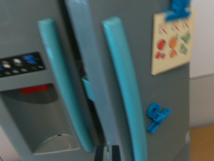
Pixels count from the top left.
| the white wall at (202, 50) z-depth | 0.54 m |
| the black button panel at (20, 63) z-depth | 0.29 m |
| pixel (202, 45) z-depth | 0.53 m |
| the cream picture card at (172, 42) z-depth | 0.27 m |
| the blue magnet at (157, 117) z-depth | 0.30 m |
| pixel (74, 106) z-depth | 0.31 m |
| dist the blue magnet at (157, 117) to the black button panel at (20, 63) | 0.21 m |
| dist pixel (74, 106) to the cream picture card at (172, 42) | 0.17 m |
